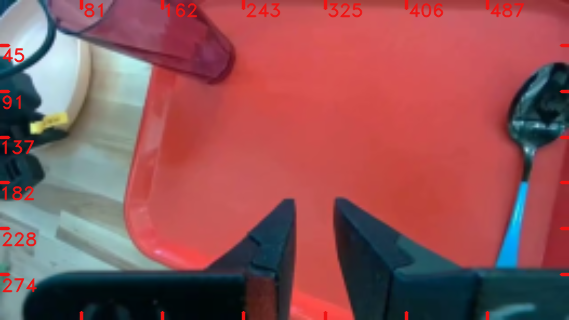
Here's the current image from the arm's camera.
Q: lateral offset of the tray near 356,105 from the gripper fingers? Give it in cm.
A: Around 5.8 centimeters to the right.
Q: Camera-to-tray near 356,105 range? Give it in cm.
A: It's roughly 29.3 centimeters from the lens.
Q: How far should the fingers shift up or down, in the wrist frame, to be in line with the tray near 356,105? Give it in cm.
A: 0.4 centimeters up relative to the gripper axis.
